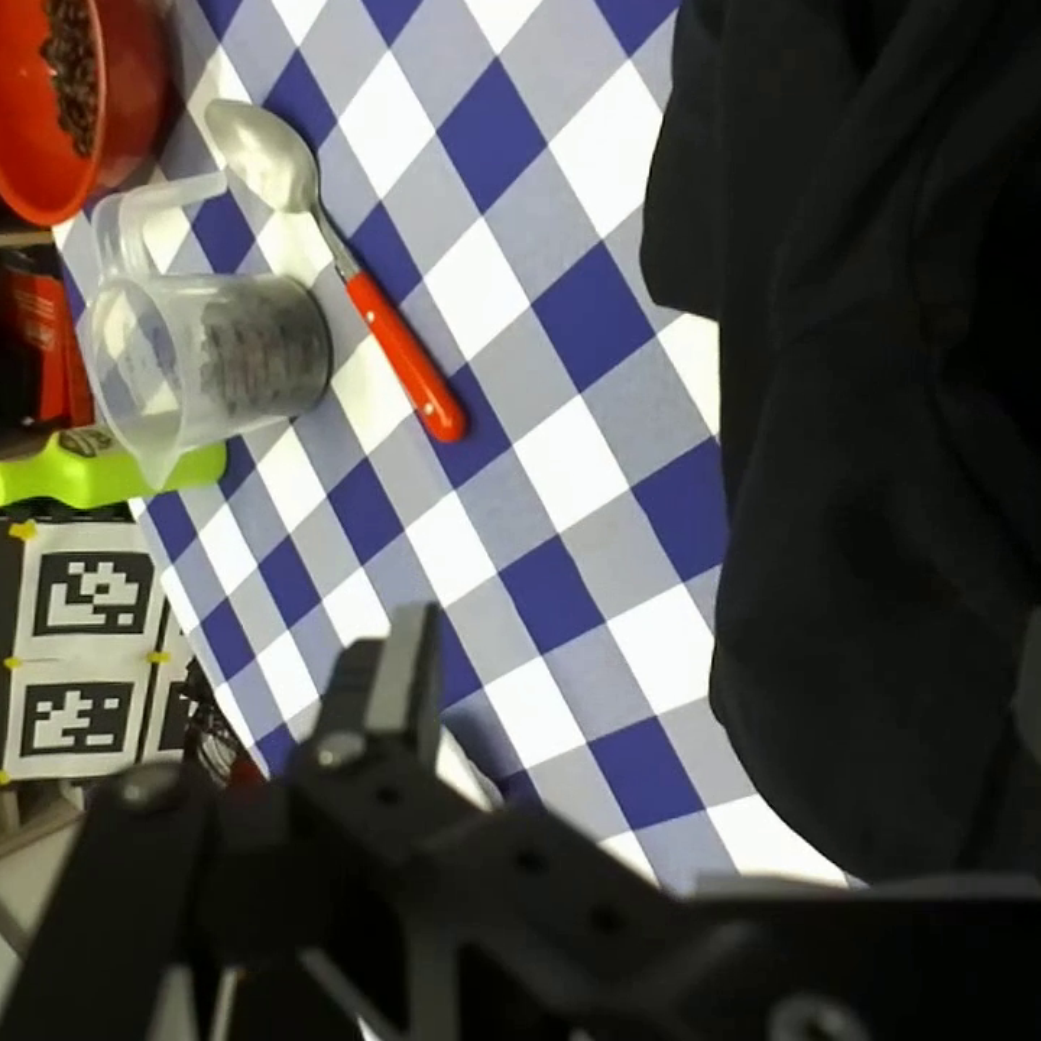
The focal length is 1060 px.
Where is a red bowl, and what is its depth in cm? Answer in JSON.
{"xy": [46, 178], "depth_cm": 57.7}
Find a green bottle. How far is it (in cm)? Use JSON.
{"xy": [80, 472], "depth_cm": 52.5}
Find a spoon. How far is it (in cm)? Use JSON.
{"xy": [266, 149], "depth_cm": 46.5}
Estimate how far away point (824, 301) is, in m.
0.222
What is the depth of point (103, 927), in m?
0.088
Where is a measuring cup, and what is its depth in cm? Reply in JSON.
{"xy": [208, 349], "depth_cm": 44.2}
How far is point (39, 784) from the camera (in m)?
1.909
